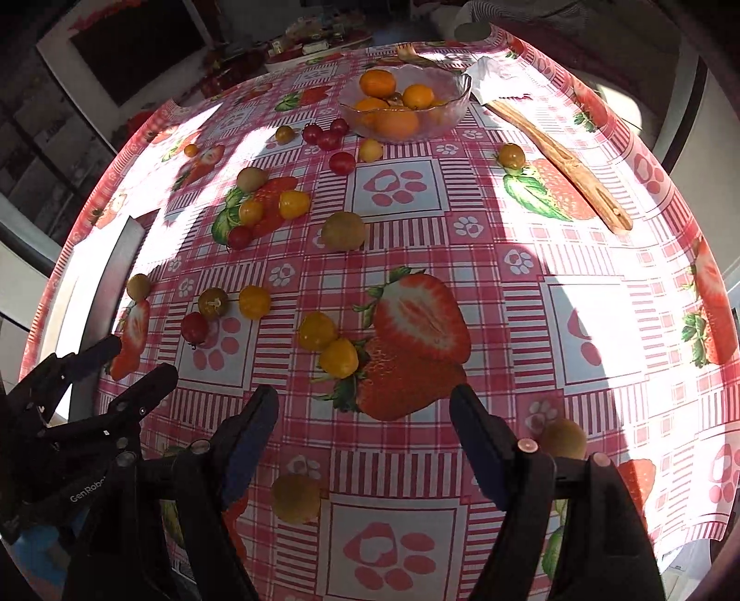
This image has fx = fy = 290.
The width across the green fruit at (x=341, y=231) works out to 2.9cm.
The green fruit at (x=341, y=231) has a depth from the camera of 16.7cm.
